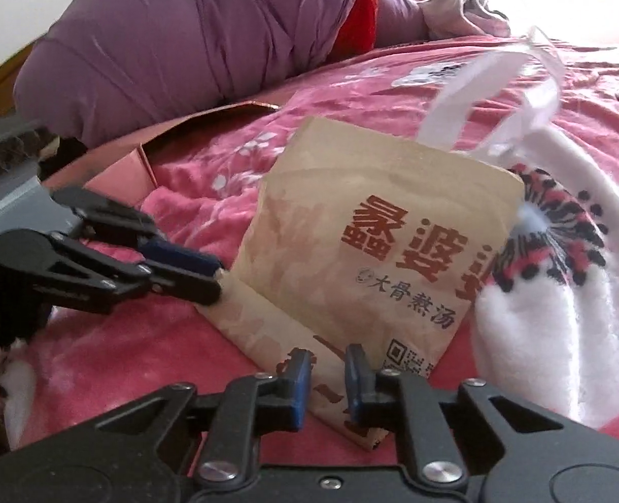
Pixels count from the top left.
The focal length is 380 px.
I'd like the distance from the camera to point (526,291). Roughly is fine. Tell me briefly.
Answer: From the lens, point (526,291) is about 0.14 meters away.
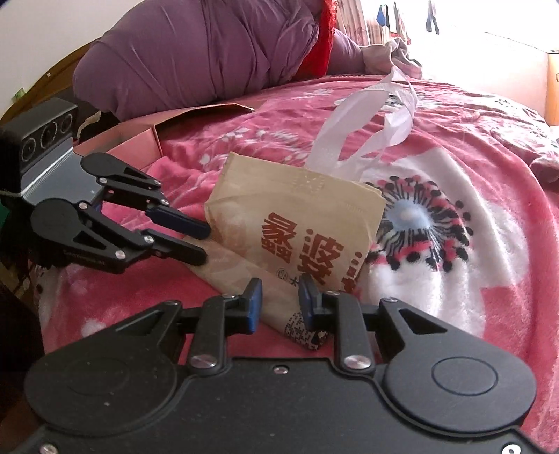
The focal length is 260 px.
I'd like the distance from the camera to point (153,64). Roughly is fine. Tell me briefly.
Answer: From the lens, point (153,64) is about 0.52 meters away.
